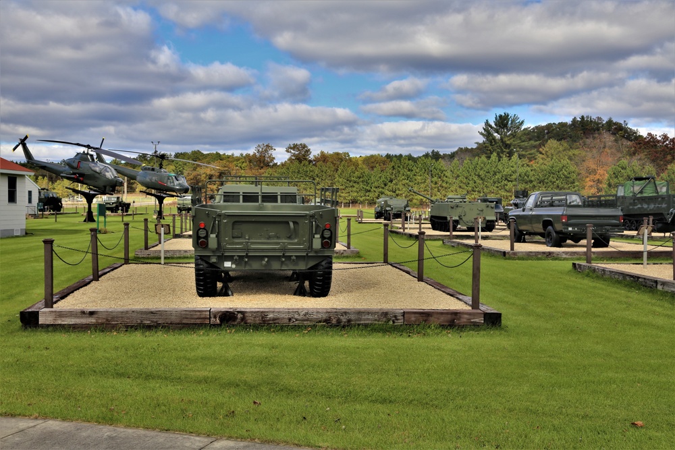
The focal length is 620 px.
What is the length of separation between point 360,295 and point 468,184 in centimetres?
6683

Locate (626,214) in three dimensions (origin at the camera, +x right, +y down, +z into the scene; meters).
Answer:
(14.09, -0.49, 30.41)

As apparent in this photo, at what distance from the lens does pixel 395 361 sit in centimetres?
679

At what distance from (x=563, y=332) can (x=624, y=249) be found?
12857mm

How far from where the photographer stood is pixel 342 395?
572cm

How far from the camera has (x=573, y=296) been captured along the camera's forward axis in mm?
11211

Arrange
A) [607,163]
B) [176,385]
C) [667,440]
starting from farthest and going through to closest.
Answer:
[607,163]
[176,385]
[667,440]

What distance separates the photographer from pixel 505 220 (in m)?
37.8

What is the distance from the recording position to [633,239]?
26.3 metres

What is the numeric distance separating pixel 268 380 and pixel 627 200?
1110 inches

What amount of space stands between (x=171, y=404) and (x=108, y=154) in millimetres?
42169

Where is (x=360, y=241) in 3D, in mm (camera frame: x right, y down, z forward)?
(935, 650, 25062)

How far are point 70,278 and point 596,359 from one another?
1075cm

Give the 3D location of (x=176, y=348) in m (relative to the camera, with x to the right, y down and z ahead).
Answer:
(-1.88, 1.45, 7.31)

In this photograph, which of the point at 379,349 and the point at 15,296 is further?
the point at 15,296

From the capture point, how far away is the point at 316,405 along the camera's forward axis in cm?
543

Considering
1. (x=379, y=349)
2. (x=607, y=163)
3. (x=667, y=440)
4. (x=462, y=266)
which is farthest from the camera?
(x=607, y=163)

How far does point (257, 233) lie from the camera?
384 inches

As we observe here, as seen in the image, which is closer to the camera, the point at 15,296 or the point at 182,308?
the point at 182,308

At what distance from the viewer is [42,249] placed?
67.4 feet

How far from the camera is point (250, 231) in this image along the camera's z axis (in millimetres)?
9758

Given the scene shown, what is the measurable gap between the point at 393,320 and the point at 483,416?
334cm

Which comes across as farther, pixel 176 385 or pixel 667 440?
pixel 176 385
